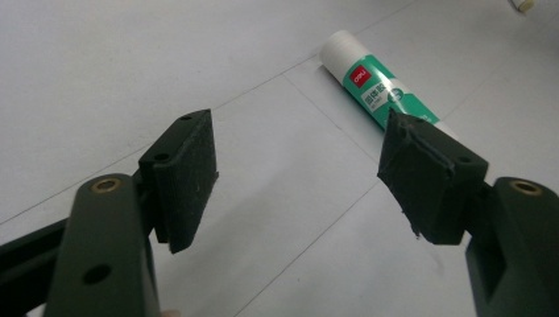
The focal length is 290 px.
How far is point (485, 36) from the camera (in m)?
0.241
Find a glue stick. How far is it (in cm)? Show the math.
Position in the image: (372, 82)
Edges: (369, 112), (399, 81)
Size in pixels = sqrt((399 - 369)**2 + (112 - 81)**2) = 43 px
Physical size ~ 2.4 cm
Distance = focal length * physical size / size in pixels = 290 * 2.4 / 43 = 16.2 cm
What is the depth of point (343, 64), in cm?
17.4
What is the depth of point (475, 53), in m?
0.227
